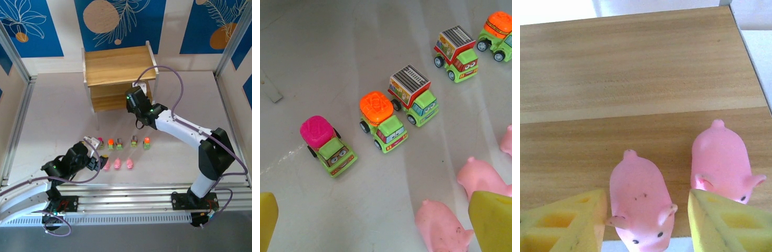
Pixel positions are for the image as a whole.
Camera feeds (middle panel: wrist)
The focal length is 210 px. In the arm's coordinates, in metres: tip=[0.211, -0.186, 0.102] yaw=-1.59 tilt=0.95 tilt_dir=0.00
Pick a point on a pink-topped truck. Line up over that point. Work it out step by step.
Pink-topped truck: pixel (328, 140)
Where the gripper would land: (374, 219)
Error right in the picture ≈ -0.038 m
Error up in the picture ≈ 0.058 m
Picture right, in the arm's axes = (cos(yaw), sin(yaw)) = (cos(-1.59), sin(-1.59)) = (-0.019, -1.000)
Picture up, in the arm's axes = (-sin(yaw), cos(yaw)) = (1.000, -0.019)
Move = error right * picture right + error up * picture up = -0.038 * (-0.019, -1.000) + 0.058 * (1.000, -0.019) = (0.059, 0.037) m
New position = tip + move = (0.211, -0.186) + (0.059, 0.037) = (0.270, -0.149) m
Length of the move = sqrt(0.059^2 + 0.037^2) = 0.070 m
Lined up to begin with (within 0.02 m)? 0.070 >= 0.02, so no
